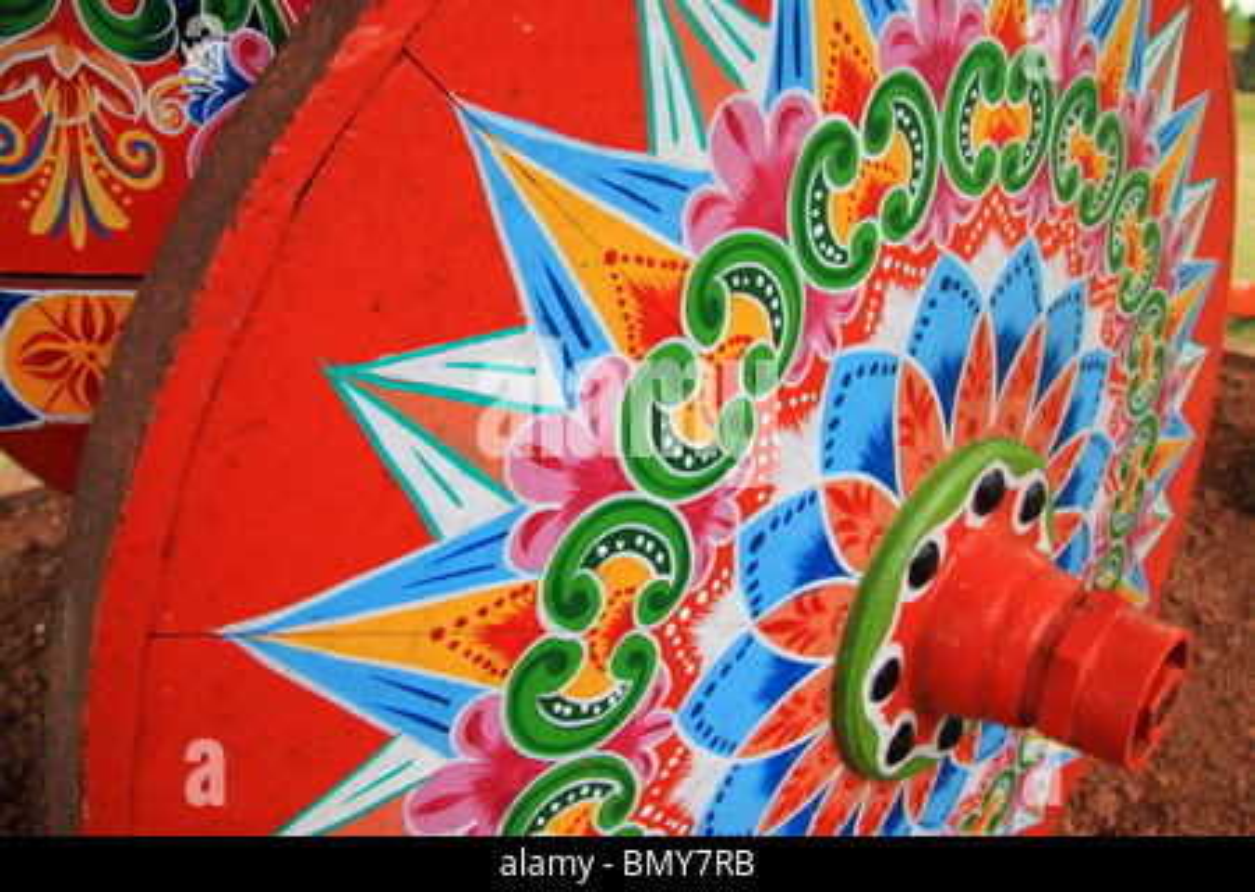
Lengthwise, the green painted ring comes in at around 24.0 centimeters.
